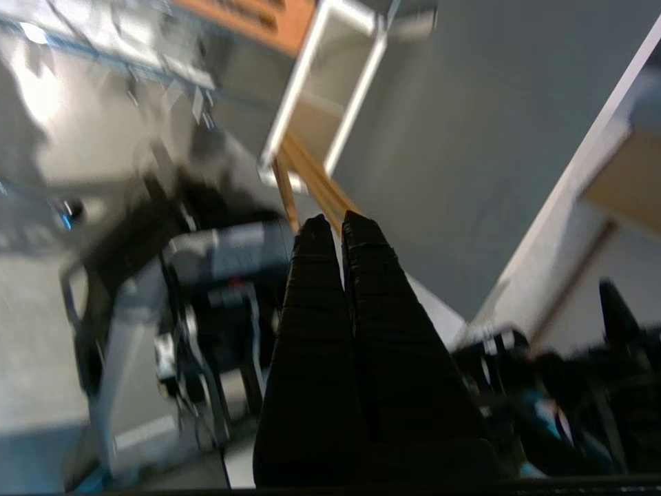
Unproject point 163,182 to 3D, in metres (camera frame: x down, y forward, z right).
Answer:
(-0.141, 0.947, -0.365)

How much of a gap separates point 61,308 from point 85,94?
0.470m

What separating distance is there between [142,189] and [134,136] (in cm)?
11.4

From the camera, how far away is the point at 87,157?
83.6 cm

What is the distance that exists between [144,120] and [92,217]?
0.227 metres

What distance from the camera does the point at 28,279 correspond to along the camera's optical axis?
0.868 meters

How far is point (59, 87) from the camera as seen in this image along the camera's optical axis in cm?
75.7

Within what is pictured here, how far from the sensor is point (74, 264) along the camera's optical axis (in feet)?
2.995

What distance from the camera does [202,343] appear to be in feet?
2.948

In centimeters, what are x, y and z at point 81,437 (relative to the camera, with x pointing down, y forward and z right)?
(51.1, 114.9, -67.5)

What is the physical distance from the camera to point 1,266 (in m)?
0.833

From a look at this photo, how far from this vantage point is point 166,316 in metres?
0.833

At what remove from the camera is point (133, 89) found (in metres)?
0.829

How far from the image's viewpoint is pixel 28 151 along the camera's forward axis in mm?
772

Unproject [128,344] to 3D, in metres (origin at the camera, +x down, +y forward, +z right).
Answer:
(0.178, 0.791, -0.373)

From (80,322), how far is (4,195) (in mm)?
307
